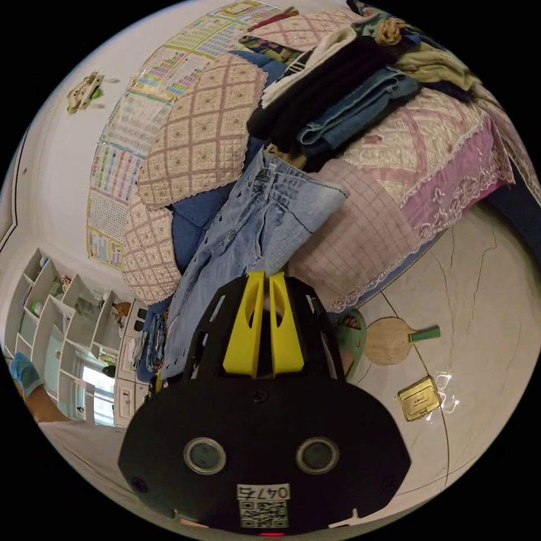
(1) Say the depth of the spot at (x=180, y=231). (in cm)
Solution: Close to 114.1 cm.
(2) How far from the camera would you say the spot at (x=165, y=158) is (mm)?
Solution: Depth: 783 mm.
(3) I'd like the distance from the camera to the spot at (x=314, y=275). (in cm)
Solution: Somewhere near 36.3 cm.
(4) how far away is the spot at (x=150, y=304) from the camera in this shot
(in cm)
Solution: 159.2 cm, roughly.
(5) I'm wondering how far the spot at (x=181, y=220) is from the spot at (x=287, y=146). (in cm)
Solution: Somewhere around 113.1 cm.
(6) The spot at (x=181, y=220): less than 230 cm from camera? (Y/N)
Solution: Y
